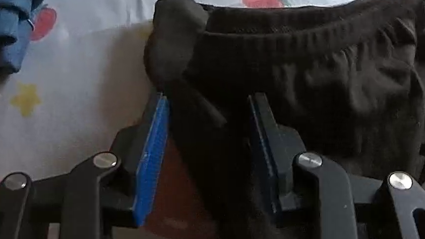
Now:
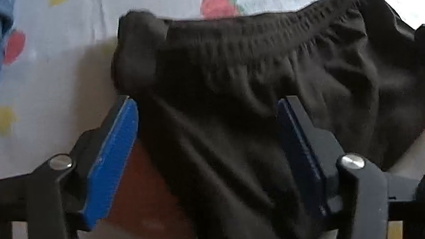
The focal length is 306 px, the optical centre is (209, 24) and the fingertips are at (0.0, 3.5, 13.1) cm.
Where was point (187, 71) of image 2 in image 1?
[227, 64]
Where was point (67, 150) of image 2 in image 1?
[105, 143]
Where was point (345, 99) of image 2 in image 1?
[396, 106]
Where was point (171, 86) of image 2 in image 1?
[208, 78]
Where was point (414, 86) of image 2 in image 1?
out of view
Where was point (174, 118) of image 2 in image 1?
[210, 113]
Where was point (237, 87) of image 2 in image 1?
[278, 86]
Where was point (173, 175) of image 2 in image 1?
[203, 172]
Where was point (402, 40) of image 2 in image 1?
out of view
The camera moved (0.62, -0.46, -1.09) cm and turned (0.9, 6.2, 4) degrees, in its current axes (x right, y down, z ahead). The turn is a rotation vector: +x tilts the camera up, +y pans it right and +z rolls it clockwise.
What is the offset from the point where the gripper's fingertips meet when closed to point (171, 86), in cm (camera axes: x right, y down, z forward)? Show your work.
In image 1: (208, 78)
Lens distortion: small
With the camera's turn undone = (208, 78) rotated by (-0.9, -6.2, -4) degrees = (179, 84)
Parallax in x = 179 − 171 = 8 px, too small to triangulate
Depth ≈ 14.9 cm
Right of the camera = (x − centre x) × depth ÷ focal length = (171 − 209) × 14.9 ÷ 306 = -1.9 cm
Down from the camera = (y − centre y) × depth ÷ focal length = (86 − 24) × 14.9 ÷ 306 = 3.0 cm
Offset = (right, down, depth) − fingertips = (-1.9, 3.0, 14.9) − (0.0, 3.5, 13.1) = (-1.9, -0.5, 1.8) cm
Between the fingers? no
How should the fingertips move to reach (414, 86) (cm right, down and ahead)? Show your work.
In image 1: out of view, so can't triangulate
Depth ≈ 18.5 cm
Right of the camera ≈ 15.1 cm
Down from the camera ≈ 4.5 cm
Offset = (right, down, depth) − fingertips = (15.1, 4.5, 18.5) − (0.0, 3.5, 13.1) = (15.1, 1.0, 5.4) cm
Between the fingers? no
